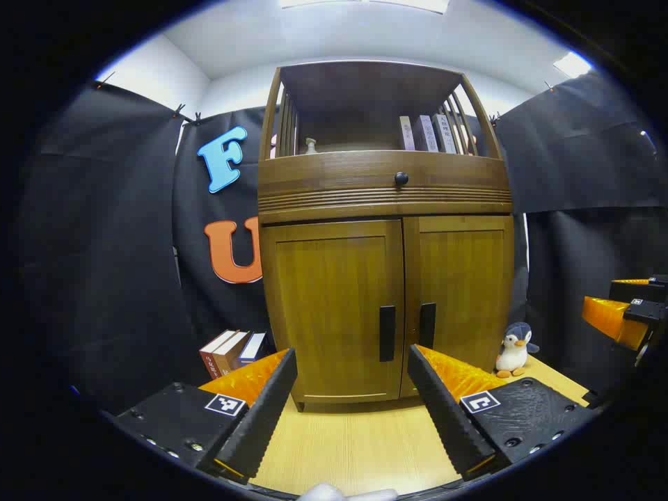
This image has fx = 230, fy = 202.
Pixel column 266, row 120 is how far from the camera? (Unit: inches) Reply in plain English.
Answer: Seen from the camera, pixel column 266, row 120 lies at a depth of 16.7 inches.
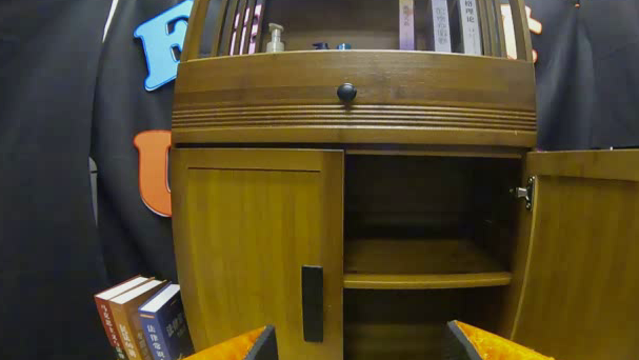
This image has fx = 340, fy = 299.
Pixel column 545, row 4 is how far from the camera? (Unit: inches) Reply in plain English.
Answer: Seen from the camera, pixel column 545, row 4 lies at a depth of 35.6 inches.
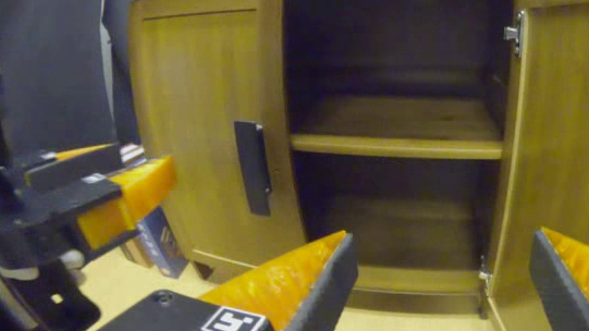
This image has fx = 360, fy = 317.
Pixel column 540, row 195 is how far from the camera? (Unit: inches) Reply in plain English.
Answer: Seen from the camera, pixel column 540, row 195 lies at a depth of 10.4 inches.
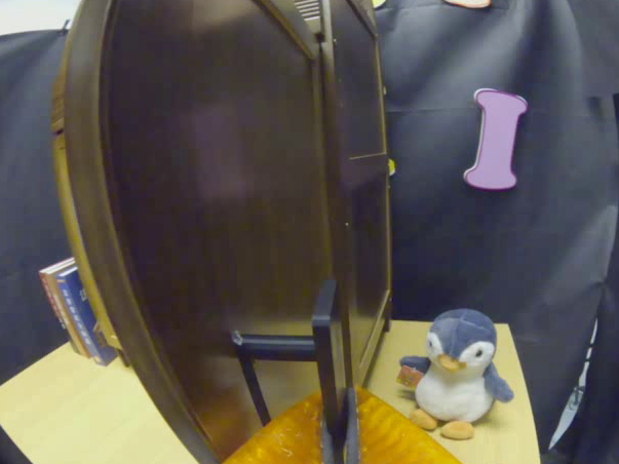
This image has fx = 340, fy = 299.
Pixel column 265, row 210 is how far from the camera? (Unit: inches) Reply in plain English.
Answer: Seen from the camera, pixel column 265, row 210 lies at a depth of 7.1 inches.
